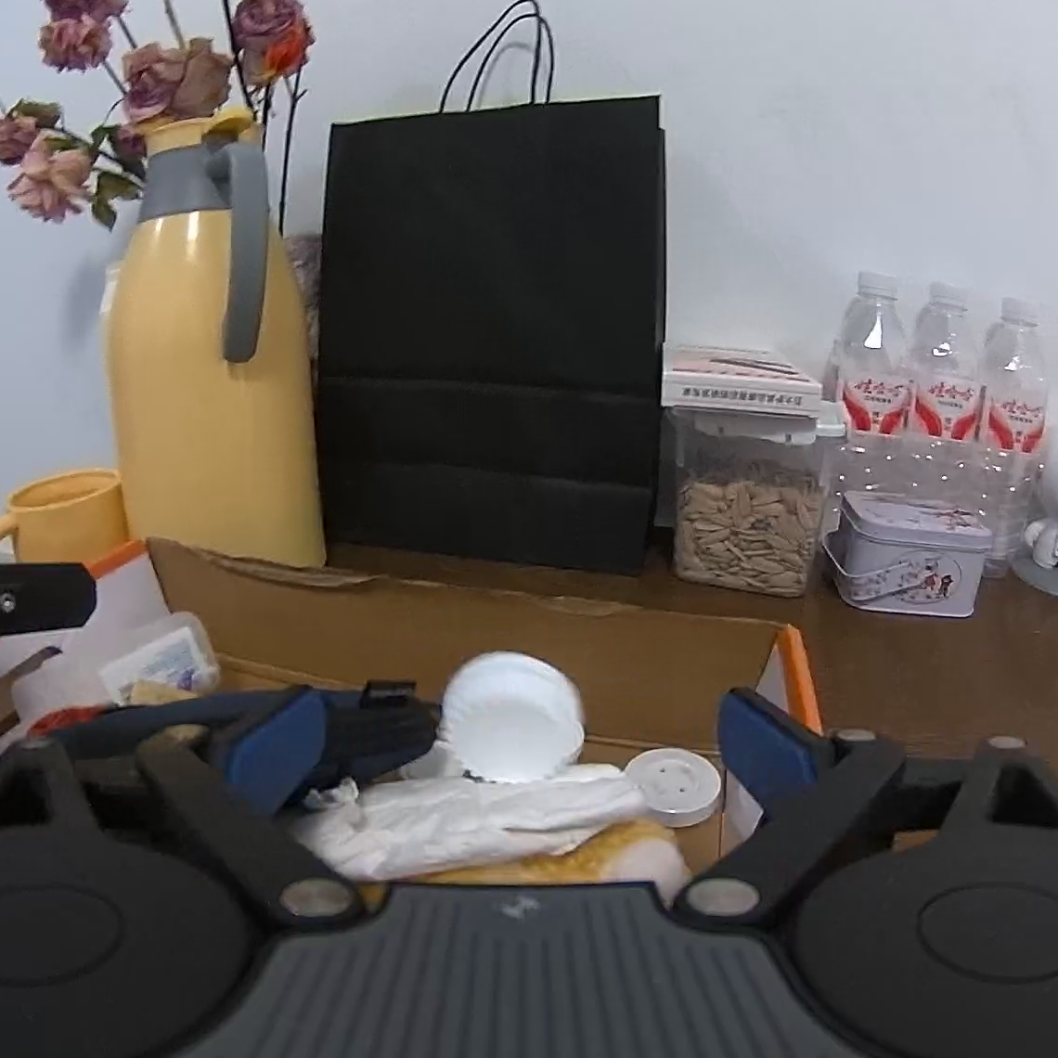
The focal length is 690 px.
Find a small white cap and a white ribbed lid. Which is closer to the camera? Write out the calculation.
Small white cap: pixel (673, 781), depth ≈ 26.2 cm
White ribbed lid: pixel (510, 726), depth ≈ 14.6 cm
Depths: 14.6 < 26.2
Answer: white ribbed lid
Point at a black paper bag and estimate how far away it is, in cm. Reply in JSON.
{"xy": [494, 327], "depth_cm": 45.8}
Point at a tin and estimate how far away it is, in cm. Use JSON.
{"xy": [910, 551], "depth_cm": 40.5}
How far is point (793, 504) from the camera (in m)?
0.419
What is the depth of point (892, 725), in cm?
30.6
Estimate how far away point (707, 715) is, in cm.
28.3
